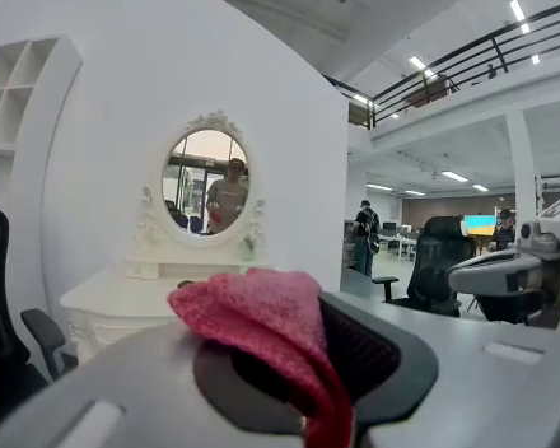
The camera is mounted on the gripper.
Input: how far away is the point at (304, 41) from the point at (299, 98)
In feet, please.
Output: 16.3 feet
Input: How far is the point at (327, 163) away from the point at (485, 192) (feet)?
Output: 21.8 feet
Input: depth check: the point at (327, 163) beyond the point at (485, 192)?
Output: Nope
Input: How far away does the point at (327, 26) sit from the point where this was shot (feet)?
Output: 10.5 feet
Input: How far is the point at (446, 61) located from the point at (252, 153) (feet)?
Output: 12.0 feet
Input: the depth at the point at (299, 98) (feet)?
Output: 3.7 feet
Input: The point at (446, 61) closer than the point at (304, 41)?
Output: Yep
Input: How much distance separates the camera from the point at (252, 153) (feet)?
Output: 3.5 feet
